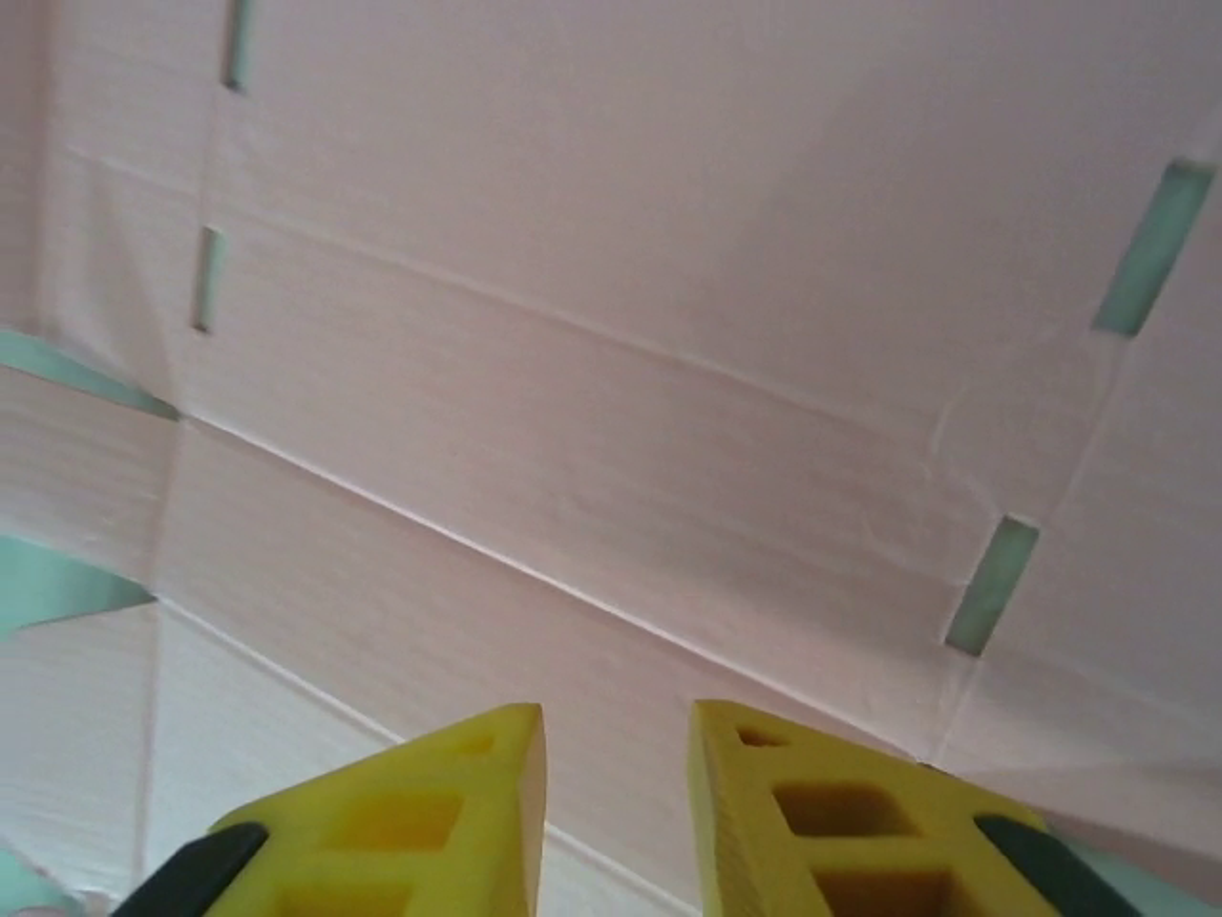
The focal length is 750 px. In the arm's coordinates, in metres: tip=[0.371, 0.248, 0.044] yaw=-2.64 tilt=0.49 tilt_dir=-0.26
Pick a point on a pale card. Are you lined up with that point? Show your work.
Pale card: at (631, 365)
Spot straight below the gripper: (682, 654)
Error right in the picture ≈ -0.008 m
Error up in the picture ≈ 0.046 m
Picture right, in the arm's axes = (cos(yaw), sin(yaw)) = (cos(-2.64), sin(-2.64)) = (-0.877, -0.481)
Picture up, in the arm's axes = (-sin(yaw), cos(yaw)) = (0.481, -0.877)
Move = error right × picture right + error up × picture up = -0.008 × (-0.877, -0.481) + 0.046 × (0.481, -0.877) = (0.029, -0.036) m
Goal = tip + move = (0.371, 0.248) + (0.029, -0.036) = (0.400, 0.212) m
Distance to move = √(0.029² + (-0.036)²) = 0.046 m
Lined up (within 0.02 m)? 0.046 ≥ 0.02, so no
